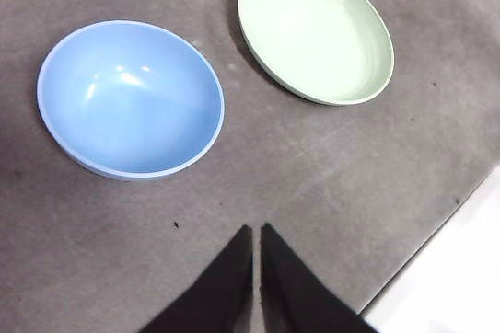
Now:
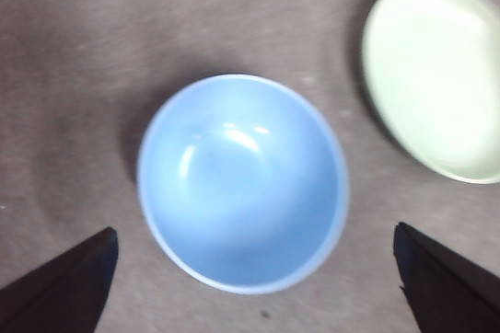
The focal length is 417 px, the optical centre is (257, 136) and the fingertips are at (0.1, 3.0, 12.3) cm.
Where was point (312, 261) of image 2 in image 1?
[193, 160]
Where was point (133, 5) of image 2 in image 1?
out of view
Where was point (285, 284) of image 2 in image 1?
[170, 172]
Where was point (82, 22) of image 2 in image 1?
out of view
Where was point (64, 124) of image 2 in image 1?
out of view
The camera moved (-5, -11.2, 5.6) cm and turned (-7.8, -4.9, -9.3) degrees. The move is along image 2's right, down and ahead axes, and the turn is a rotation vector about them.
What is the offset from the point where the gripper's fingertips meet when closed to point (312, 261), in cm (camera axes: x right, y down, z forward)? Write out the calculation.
Same point in image 1: (193, 160)
Lens distortion: small
With the camera's turn undone = (193, 160) rotated by (7.8, 4.9, 9.3) degrees = (230, 96)
Disparity in y = 96 - 261 = -165 px
Pixels from centre = 96 - 136 = -40 px
Depth = (focal length · move down - pixels from centre · move ahead) / disparity = (417 · (-11.2) - (-40) · 5.6) / (-165) = (-4670.4 - (-224)) / (-165) = -4446.4 / (-165) = 26.9 cm
Right of the camera = (x - centre x) · depth / focal length = (312 - 257) · 26.9 / 417 = 3.5 cm
Down from the camera = (y - centre y) · depth / focal length = (261 - 136) · 26.9 / 417 = 8.1 cm
Offset = (right, down, depth) - fingertips = (3.5, 8.1, 26.9) - (0.1, 3.0, 12.3) = (3.4, 5.1, 14.6) cm
Between the fingers? no
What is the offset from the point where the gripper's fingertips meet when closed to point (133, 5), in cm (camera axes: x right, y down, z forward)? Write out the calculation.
Same point in image 1: out of view, so can't triangulate
Depth ≈ 32.2 cm
Right of the camera = (x - centre x) · depth / focal length = (133 - 257) · 32.2 / 417 = -9.6 cm
Down from the camera = (y - centre y) · depth / focal length = (5 - 136) · 32.2 / 417 = -10.1 cm
Offset = (right, down, depth) - fingertips = (-9.6, -10.1, 32.2) - (0.1, 3.0, 12.3) = (-9.7, -13.1, 19.9) cm
Between the fingers? no
